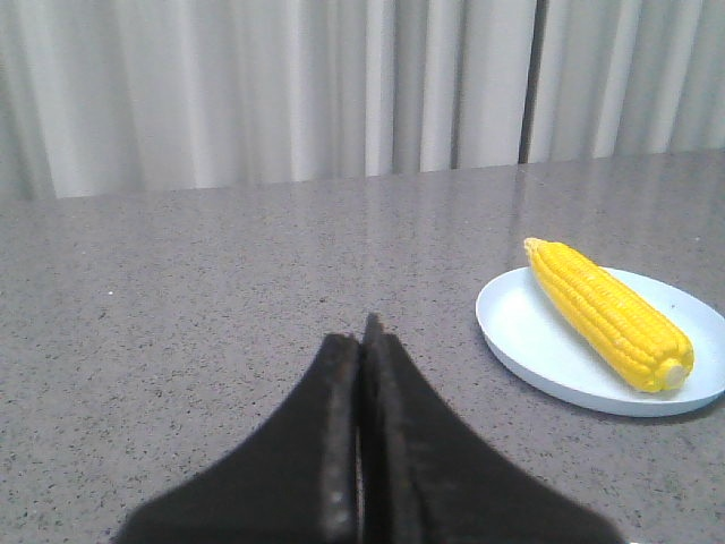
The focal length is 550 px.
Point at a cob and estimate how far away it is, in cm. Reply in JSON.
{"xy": [636, 339], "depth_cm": 35.9}
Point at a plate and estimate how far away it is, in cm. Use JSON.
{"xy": [525, 329], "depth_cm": 43.6}
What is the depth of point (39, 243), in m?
0.593
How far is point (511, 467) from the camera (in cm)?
7.1
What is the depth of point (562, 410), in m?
0.358
